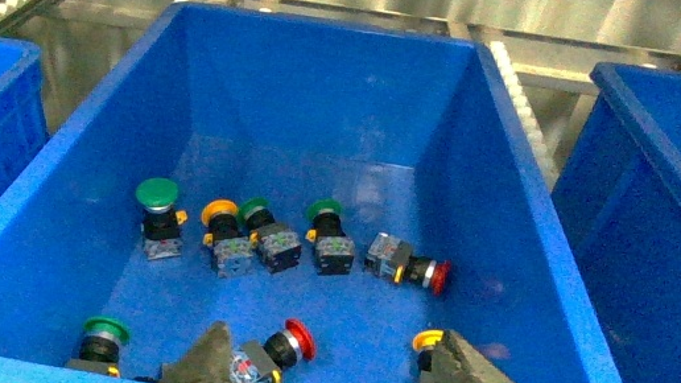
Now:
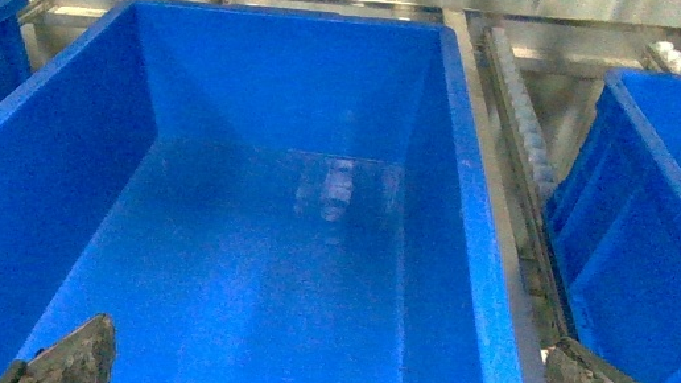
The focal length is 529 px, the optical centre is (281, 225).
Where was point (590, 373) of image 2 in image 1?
on the gripper
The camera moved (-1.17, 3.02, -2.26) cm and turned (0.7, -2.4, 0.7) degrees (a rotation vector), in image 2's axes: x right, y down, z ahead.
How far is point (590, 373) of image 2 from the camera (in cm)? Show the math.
Match in image 1: it moves with the camera, so can't triangulate
Estimated depth ≈ 8.8 cm
